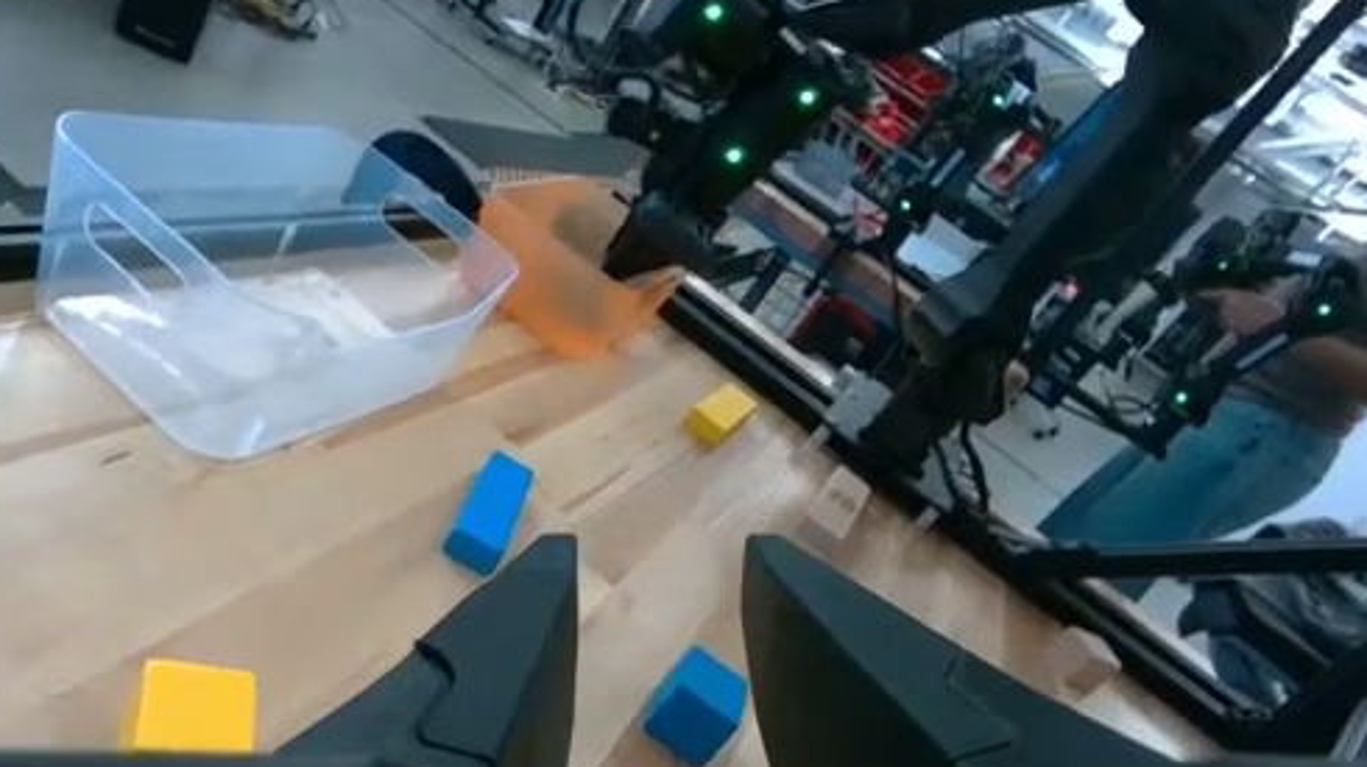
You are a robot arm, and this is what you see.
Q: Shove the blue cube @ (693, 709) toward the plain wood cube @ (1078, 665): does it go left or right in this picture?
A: Right
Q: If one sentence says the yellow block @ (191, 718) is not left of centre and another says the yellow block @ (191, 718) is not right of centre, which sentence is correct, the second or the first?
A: The second
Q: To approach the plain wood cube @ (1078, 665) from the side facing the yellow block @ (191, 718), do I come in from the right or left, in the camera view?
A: Left
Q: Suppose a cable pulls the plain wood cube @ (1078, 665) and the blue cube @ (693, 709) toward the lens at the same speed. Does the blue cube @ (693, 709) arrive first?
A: Yes
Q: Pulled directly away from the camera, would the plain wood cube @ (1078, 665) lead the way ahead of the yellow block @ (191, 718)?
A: Yes
